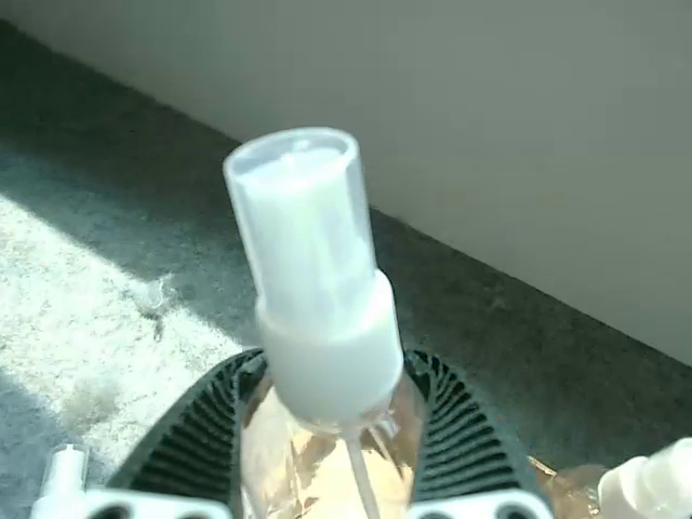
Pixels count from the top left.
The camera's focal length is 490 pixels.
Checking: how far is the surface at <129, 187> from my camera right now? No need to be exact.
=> 38 centimeters
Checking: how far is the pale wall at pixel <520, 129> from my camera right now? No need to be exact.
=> 30 centimeters
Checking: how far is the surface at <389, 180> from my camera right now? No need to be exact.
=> 38 centimeters
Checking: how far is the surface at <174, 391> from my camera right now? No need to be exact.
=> 28 centimeters
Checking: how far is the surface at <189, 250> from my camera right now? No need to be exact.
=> 35 centimeters
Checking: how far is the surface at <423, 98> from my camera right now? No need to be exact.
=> 32 centimeters
